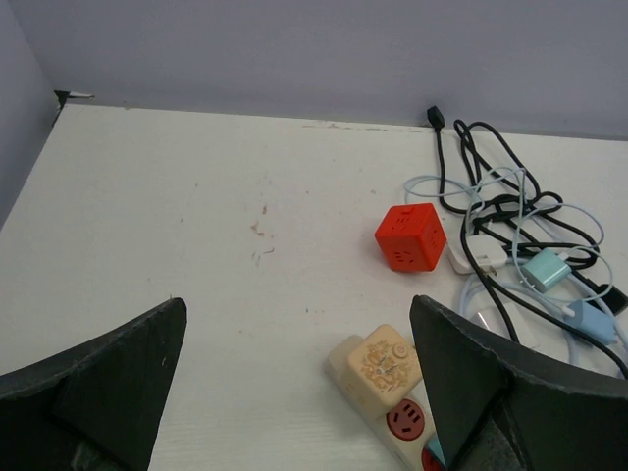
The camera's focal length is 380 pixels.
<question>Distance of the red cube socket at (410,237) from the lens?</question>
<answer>roughly 42.4 centimetres</answer>
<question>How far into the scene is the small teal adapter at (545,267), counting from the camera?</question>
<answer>roughly 47.7 centimetres</answer>
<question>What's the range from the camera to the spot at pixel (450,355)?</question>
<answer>roughly 10.7 centimetres</answer>
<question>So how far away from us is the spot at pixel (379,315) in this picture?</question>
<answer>roughly 44.3 centimetres</answer>
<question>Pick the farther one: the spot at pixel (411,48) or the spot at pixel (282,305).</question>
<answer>the spot at pixel (411,48)</answer>
